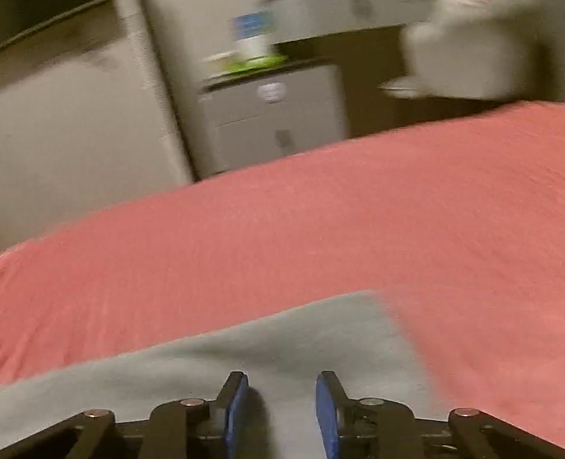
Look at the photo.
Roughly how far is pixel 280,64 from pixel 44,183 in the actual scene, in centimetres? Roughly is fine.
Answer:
approx 114 centimetres
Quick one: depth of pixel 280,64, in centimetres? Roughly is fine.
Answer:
Close to 145 centimetres.
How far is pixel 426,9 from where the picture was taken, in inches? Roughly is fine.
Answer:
Somewhere near 54 inches.
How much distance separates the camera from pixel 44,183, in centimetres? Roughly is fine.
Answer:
It's about 175 centimetres away.
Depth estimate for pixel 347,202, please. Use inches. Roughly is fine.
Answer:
The depth is 14 inches.
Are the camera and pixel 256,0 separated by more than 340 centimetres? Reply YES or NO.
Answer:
NO
